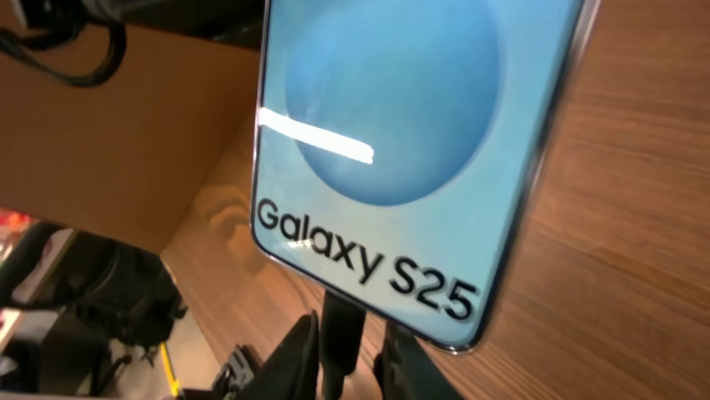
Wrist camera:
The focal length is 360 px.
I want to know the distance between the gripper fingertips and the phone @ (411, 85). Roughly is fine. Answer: Distance is 6 cm.
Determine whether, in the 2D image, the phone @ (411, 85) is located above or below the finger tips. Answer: In the 2D image, the phone @ (411, 85) is above the finger tips.
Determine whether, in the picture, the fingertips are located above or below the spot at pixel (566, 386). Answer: The fingertips appear above the spot at pixel (566, 386) in the picture.
